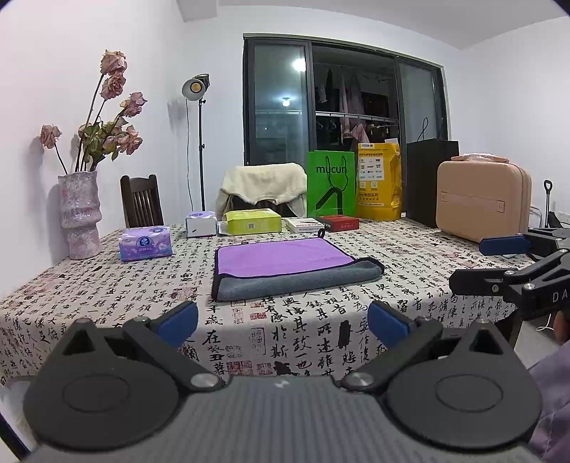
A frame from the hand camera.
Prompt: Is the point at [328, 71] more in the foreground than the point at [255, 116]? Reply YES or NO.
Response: NO.

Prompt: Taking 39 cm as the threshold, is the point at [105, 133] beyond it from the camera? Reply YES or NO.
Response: YES.

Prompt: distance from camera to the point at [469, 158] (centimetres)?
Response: 62.9 cm.

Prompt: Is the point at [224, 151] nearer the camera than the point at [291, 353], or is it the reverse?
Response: The point at [291, 353].

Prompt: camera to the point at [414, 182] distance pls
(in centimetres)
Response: 97.8 cm.

